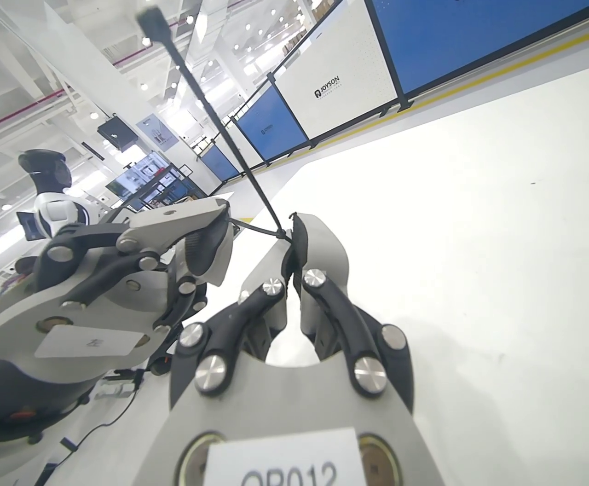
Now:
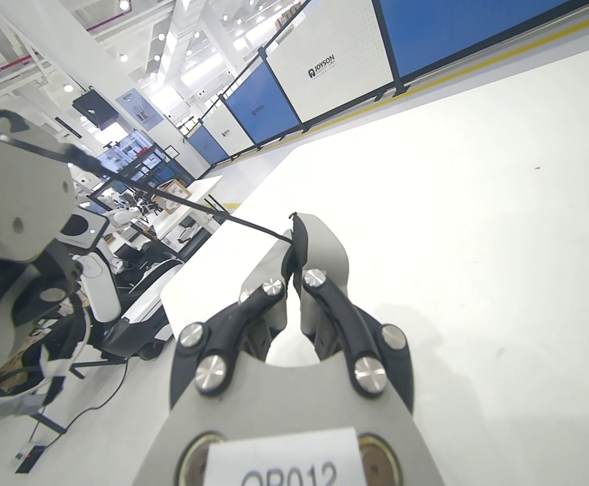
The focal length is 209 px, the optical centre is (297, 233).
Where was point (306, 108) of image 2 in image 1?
[313, 125]
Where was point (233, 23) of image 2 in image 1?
[243, 51]
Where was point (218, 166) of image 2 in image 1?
[229, 182]
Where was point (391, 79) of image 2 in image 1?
[395, 96]
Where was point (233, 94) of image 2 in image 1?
[244, 115]
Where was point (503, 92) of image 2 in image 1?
[500, 110]
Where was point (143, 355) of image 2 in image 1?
[155, 370]
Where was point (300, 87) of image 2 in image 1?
[307, 107]
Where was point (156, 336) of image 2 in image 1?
[168, 350]
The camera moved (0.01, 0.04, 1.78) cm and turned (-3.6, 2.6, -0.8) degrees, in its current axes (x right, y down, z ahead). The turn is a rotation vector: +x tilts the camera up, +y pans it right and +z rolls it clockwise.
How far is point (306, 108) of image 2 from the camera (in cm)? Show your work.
Match in image 1: (313, 125)
Lens distortion: small
Corrected for the turn = (313, 125) rotated by (3.6, -2.6, 0.8) degrees = (306, 108)
Disparity in x = 306 - 306 = 0 px, too small to triangulate
Depth: about 271.9 cm
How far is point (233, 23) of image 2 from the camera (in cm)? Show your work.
Match in image 1: (243, 51)
Lens distortion: small
Corrected for the turn = (243, 51) rotated by (3.6, -2.6, 0.8) degrees = (232, 23)
Disparity in x = 232 - 233 = -1 px, too small to triangulate
Depth: about 442.0 cm
